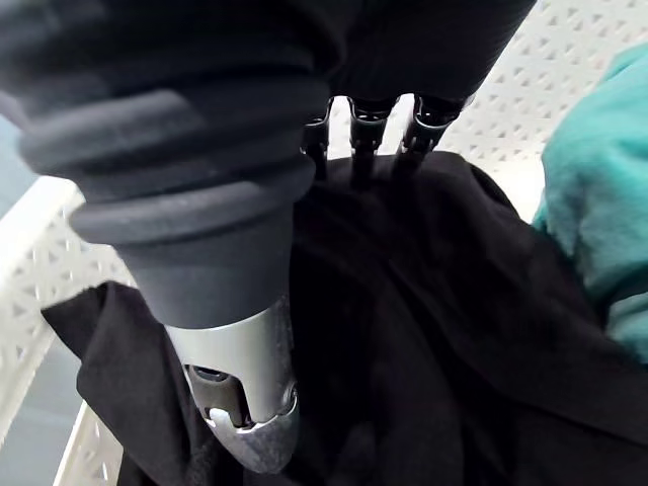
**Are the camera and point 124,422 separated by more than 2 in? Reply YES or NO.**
YES

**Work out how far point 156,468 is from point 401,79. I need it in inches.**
5.5 in

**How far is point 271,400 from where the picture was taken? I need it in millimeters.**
75 mm

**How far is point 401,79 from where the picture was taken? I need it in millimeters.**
77 mm

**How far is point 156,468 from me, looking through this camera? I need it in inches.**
4.0 in

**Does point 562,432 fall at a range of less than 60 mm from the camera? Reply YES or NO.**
NO

